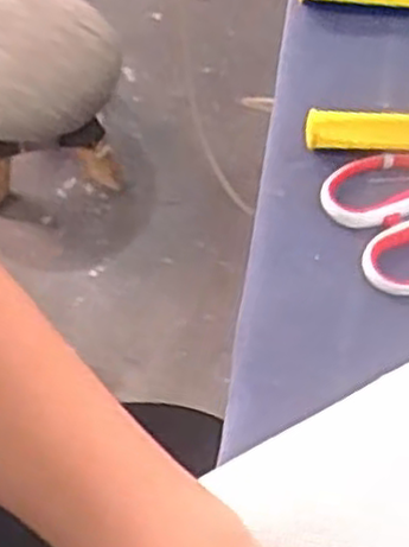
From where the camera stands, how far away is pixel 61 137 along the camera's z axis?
139.1cm

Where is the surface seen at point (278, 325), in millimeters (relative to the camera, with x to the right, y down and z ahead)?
(44, 32, 519)

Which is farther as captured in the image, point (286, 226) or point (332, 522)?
point (286, 226)

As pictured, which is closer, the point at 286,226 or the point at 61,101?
the point at 286,226

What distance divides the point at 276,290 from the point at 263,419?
8.5 centimetres

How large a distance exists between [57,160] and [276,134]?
1.051m

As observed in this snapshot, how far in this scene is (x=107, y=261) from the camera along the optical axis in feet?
5.005

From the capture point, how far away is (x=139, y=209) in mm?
1502

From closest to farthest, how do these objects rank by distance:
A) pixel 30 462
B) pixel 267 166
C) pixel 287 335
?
pixel 30 462 → pixel 287 335 → pixel 267 166

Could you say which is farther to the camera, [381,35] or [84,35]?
[84,35]

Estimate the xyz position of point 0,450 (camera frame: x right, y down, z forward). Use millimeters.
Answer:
(-84, 73, 355)

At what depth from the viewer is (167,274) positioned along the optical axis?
1.511 meters

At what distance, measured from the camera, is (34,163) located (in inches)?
64.67

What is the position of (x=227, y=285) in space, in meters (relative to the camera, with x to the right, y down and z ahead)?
(0.038, 0.021, 1.465)

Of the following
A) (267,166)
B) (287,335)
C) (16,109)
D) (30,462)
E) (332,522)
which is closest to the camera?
(30,462)

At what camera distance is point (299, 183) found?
0.571 meters

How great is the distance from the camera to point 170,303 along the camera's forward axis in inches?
58.23

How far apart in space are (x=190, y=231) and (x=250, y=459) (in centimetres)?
111.9

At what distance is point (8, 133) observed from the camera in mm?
1401

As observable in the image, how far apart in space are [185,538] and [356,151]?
31.6cm

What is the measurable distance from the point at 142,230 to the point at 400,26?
91.0cm

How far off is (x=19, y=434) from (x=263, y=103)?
1284 mm

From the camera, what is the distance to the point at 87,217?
158.6cm
